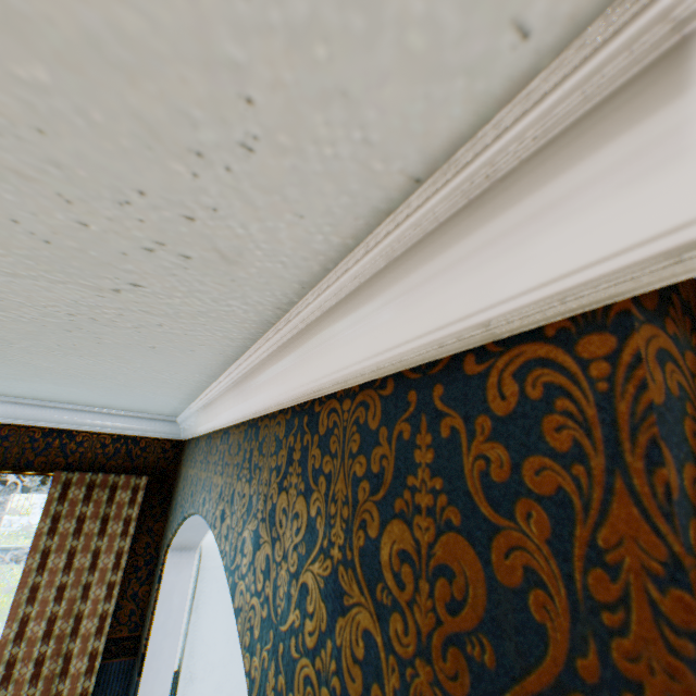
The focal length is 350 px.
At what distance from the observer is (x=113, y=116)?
438mm

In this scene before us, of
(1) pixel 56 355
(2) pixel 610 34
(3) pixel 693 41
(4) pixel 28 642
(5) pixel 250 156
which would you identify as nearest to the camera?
(3) pixel 693 41

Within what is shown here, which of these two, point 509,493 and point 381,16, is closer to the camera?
point 381,16

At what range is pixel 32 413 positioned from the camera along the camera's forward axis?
10.3 feet

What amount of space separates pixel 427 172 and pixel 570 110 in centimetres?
18

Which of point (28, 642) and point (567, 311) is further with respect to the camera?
point (28, 642)

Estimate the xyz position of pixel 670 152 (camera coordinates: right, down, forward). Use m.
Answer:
(0.28, -0.17, 0.30)

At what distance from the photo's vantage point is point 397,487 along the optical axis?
23.3 inches

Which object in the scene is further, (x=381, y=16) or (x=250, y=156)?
(x=250, y=156)

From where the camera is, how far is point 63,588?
114 inches

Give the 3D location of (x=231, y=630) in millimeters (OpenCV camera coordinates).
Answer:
(-1097, 2648, 3266)

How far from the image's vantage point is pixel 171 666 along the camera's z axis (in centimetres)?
292

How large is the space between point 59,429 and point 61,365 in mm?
2027

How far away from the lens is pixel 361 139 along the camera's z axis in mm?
444

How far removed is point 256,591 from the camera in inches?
40.8

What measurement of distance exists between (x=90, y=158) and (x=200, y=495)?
84.0 inches

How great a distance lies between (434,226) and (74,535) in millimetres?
3975

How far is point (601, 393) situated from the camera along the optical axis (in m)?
0.35

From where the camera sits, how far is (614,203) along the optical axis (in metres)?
0.34

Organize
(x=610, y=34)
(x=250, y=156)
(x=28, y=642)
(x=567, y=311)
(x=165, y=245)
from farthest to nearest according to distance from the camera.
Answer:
(x=28, y=642), (x=165, y=245), (x=250, y=156), (x=567, y=311), (x=610, y=34)

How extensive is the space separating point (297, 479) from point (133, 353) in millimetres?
977

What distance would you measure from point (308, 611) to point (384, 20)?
3.23ft

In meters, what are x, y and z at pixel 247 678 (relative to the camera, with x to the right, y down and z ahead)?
(-0.28, 0.90, 0.95)
